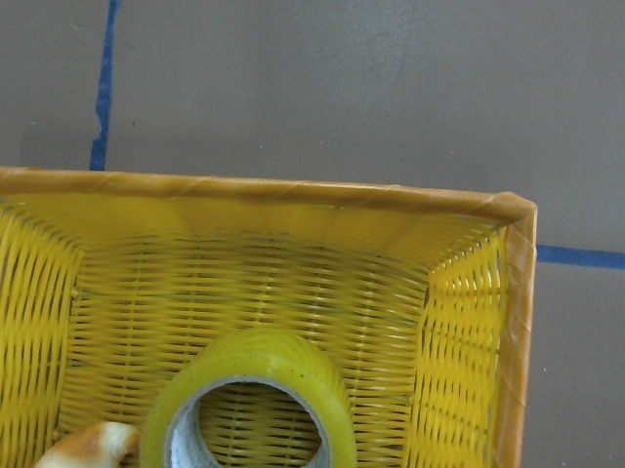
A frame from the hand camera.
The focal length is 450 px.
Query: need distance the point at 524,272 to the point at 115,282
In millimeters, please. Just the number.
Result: 228
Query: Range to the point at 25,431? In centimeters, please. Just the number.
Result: 25.5
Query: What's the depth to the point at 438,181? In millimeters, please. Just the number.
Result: 278
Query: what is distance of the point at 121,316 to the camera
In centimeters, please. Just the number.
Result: 27.3
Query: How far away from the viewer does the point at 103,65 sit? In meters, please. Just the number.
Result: 0.291
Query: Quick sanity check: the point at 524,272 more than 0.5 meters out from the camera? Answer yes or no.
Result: No.
